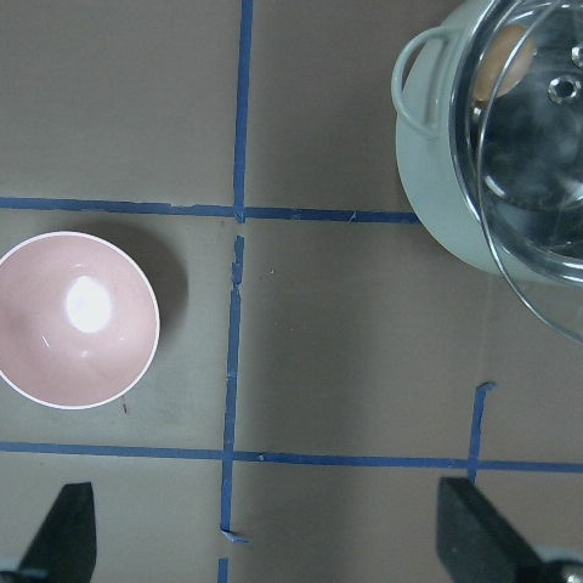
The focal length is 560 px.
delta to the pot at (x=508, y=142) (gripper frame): 22.2 centimeters right, then 14.6 centimeters up, then 31.9 centimeters forward.
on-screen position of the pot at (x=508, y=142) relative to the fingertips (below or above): Above.
